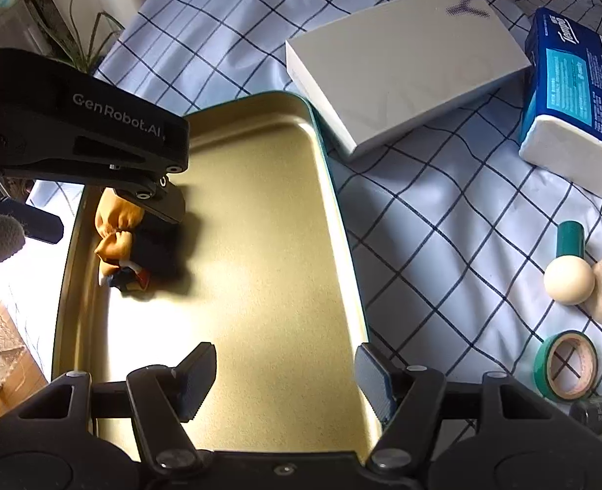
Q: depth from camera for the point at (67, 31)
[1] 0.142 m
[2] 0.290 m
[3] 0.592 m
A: [3]
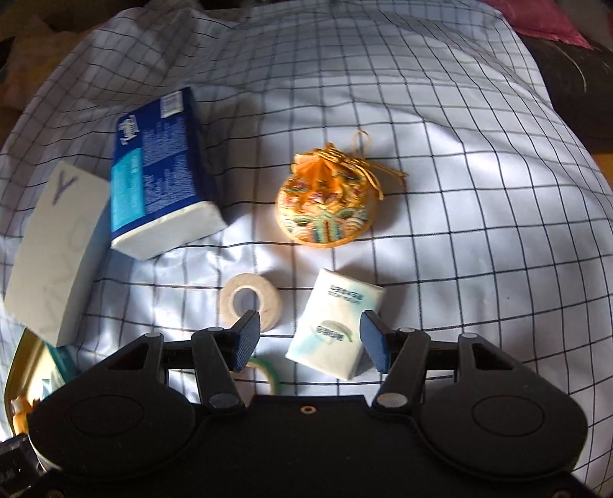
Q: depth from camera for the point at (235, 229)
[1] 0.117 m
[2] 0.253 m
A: [2]
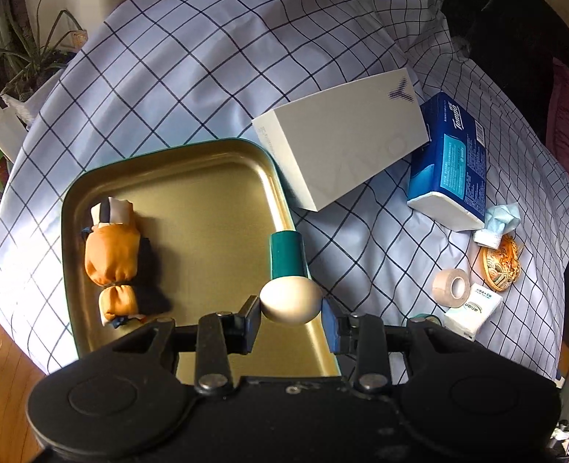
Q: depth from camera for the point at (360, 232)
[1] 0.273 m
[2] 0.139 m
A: [1]
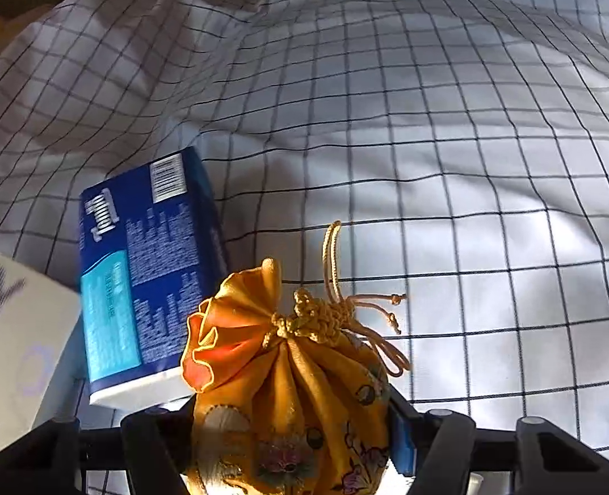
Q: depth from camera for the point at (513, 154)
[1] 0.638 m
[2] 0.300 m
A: [2]
